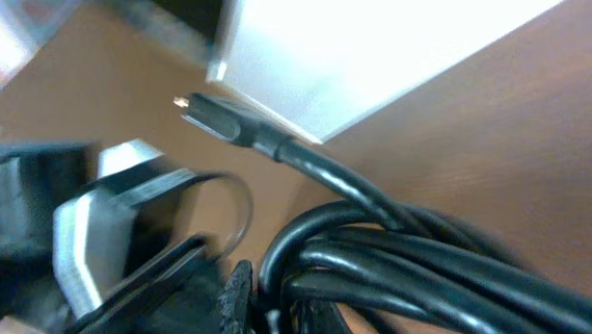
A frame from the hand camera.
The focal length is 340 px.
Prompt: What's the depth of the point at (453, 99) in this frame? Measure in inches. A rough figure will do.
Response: 18 in.

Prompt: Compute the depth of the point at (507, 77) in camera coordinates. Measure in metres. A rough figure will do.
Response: 0.37 m or so.

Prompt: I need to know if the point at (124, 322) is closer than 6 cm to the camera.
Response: nope

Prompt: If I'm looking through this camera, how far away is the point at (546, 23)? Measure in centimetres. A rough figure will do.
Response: 36 cm from the camera.

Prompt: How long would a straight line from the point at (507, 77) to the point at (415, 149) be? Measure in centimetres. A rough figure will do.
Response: Just about 14 cm.

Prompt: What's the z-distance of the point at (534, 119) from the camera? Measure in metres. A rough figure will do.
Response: The point at (534, 119) sits about 0.31 m away.

